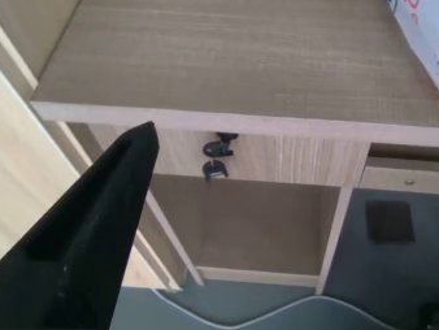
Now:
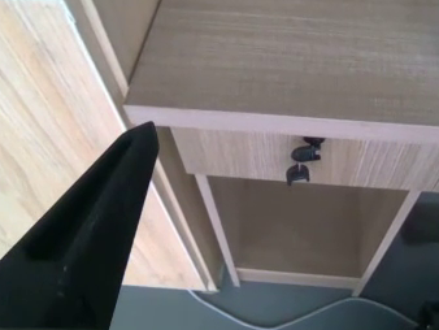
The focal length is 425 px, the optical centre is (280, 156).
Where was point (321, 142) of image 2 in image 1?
[234, 137]
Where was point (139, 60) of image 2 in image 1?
[52, 57]
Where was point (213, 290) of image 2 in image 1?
[176, 288]
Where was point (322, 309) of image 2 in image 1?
[284, 308]
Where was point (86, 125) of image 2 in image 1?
[2, 122]
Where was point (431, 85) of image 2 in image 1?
[339, 79]
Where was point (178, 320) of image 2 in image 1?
[140, 318]
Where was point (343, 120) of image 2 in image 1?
[245, 114]
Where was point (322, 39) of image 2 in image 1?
[237, 36]
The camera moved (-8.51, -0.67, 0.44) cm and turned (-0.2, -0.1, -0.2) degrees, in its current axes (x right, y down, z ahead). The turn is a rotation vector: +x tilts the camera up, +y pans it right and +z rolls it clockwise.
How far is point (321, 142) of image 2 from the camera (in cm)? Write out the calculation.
Match in image 1: (234, 137)
Lens distortion: small
Without the rotation = (234, 137) rotated by (0.2, 0.1, 0.2) degrees = (235, 135)
Shift in x = 235 - 321 = -86 px
Pixels from centre = 235 - 280 = -45 px
Depth = (focal length * move right - pixels from centre * move ahead) / shift = (425 * (-8.51) - (-45) * 0.44) / (-86) = (-3616.75 - (-19.8)) / (-86) = -3596.95 / (-86) = 41.8 cm
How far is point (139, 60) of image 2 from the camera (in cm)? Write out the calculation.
Match in image 1: (52, 57)
Lens distortion: small
Without the rotation = (52, 57) rotated by (0.2, 0.1, 0.2) degrees = (53, 55)
Shift in x = 53 - 139 = -86 px
Pixels from centre = 53 - 280 = -227 px
Depth = (focal length * move right - pixels from centre * move ahead) / shift = (425 * (-8.51) - (-227) * 0.44) / (-86) = (-3616.75 - (-99.88)) / (-86) = -3516.87 / (-86) = 40.9 cm
